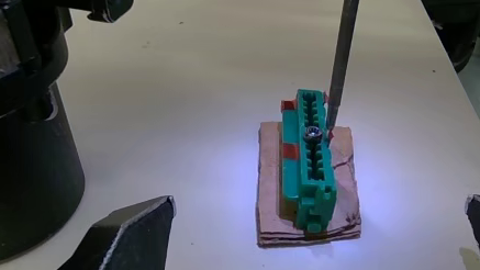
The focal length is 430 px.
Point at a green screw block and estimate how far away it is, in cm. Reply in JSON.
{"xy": [308, 181], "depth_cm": 10.2}
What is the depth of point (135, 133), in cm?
13.8
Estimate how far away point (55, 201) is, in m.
0.105
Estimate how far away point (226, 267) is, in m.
0.104
